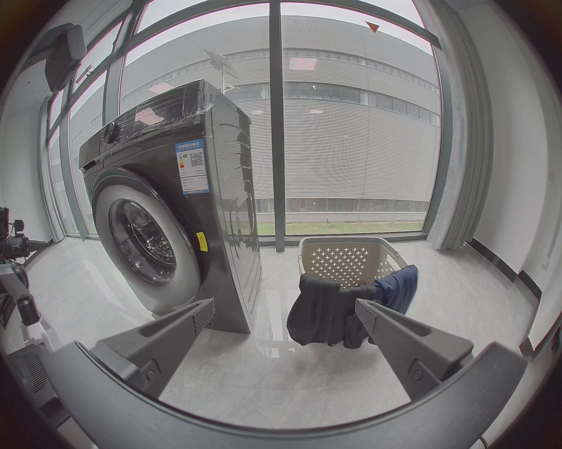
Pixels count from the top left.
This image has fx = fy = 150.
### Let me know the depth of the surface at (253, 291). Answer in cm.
Close to 61.3 cm.

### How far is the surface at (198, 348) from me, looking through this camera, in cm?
Depth: 47.2 cm.

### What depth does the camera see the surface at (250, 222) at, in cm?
I'd estimate 58.9 cm.

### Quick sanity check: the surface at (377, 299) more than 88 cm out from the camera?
No.

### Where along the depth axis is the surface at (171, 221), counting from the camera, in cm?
Somewhere near 27.9 cm.

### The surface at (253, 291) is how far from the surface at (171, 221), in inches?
It comes to 18.0 in.

